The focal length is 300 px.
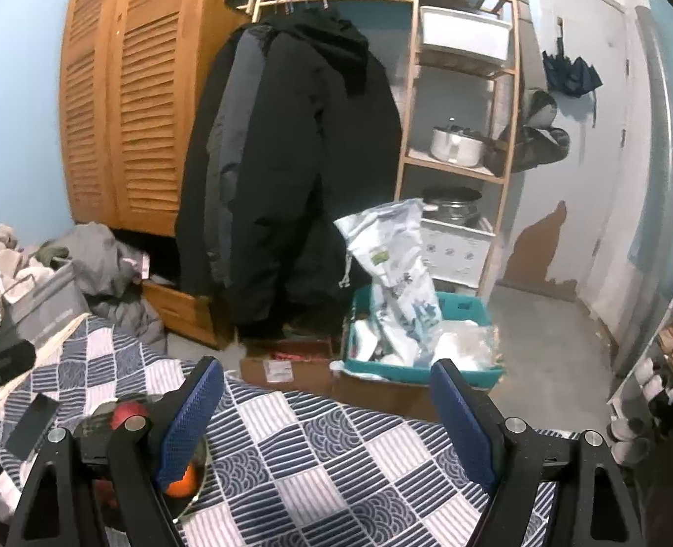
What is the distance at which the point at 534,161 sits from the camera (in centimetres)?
70.7

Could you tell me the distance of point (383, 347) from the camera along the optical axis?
677 millimetres

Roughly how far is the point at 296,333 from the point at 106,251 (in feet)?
2.275

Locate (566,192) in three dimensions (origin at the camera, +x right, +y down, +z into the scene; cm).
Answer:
(127.9, -45.7, 128.7)

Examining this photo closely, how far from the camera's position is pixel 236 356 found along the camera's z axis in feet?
3.347

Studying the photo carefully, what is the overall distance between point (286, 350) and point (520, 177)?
40.04 inches

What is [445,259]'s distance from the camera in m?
0.802

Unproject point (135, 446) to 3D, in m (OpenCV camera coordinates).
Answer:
(-0.052, 0.044, 0.056)

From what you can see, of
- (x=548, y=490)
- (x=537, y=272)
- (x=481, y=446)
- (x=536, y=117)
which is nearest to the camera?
(x=481, y=446)

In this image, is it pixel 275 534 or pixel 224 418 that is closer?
pixel 275 534

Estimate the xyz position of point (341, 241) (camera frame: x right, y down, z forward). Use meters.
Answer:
(0.011, -0.070, 0.658)

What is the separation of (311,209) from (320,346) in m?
0.430

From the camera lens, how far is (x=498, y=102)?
81.5 cm

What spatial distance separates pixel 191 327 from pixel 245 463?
2.471 feet

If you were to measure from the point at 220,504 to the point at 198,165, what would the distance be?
2.232ft

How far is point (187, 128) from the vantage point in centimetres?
65.2

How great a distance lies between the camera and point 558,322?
53.15 inches

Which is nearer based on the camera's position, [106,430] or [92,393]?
[106,430]

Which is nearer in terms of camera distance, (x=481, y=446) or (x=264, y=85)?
(x=481, y=446)

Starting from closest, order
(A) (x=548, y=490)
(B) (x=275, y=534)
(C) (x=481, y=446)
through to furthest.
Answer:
1. (C) (x=481, y=446)
2. (B) (x=275, y=534)
3. (A) (x=548, y=490)

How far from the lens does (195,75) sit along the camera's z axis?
1.892ft

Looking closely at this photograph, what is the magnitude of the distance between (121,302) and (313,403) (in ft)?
2.722

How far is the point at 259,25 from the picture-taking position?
0.553 metres
